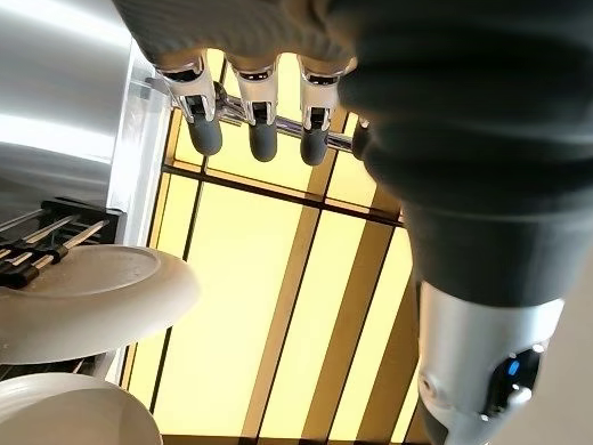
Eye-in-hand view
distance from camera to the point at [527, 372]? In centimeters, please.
Approx. 7.0 cm
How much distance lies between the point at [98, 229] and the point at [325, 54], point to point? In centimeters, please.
Approx. 53.2 cm
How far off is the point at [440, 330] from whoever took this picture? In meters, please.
Approx. 0.073 m
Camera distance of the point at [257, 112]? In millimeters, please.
Approx. 174 mm
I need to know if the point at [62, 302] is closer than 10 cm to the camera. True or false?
False
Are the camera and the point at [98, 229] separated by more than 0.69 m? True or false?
False
